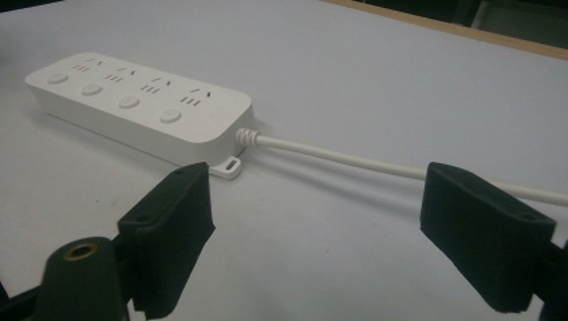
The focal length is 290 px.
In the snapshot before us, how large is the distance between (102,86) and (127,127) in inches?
2.34

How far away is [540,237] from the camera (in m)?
0.06

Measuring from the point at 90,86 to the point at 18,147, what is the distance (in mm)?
77

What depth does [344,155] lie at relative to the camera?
0.638 feet

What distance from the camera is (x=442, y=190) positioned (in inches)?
3.36

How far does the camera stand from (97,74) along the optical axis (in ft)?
0.85

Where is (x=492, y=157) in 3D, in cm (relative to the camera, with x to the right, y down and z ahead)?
(16.6, -0.2, 23.0)

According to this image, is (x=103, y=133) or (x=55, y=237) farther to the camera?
(x=103, y=133)

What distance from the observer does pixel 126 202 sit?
19.8 cm

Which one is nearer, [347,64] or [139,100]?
[139,100]

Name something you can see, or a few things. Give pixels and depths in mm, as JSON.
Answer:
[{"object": "power strip", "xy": [139, 102], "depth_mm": 229}]

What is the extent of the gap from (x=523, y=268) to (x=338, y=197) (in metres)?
0.14

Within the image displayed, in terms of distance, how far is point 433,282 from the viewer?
0.521ft

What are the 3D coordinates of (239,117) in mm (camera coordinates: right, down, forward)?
(-33, -32, 214)

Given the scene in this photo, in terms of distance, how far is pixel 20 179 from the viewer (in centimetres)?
21.2

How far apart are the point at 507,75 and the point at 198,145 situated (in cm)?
34.3

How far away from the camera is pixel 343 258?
6.65 inches

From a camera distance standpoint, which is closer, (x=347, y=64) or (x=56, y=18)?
(x=347, y=64)
